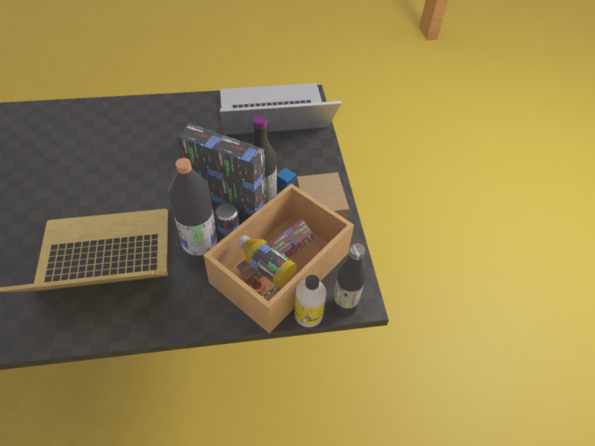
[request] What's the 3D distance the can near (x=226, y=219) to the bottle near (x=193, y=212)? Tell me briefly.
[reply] About 0.10 m apart.
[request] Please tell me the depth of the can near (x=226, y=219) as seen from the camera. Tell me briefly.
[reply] That's 1.12 m.
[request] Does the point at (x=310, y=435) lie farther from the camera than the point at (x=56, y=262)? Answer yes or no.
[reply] yes
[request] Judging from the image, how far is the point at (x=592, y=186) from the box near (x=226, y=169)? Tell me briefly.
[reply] My estimate is 2.05 m.
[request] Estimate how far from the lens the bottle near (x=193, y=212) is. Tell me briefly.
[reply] Roughly 1.04 m from the viewpoint.
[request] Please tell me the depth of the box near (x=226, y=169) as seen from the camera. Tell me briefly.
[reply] 1.08 m from the camera.
